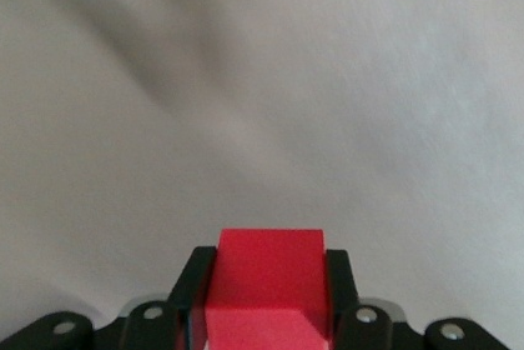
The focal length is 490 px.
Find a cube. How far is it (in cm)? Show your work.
Location: (267, 306)
Opposite edges: (205, 309), (329, 309)
Size in pixels = 329 - 205 = 124 px
True size ~ 3.4 cm
Distance from the camera = focal length * true size / size in pixels = 490 * 3.4 / 124 = 13.4 cm
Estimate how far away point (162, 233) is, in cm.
27.5
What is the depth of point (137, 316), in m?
0.116
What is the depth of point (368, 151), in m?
0.256
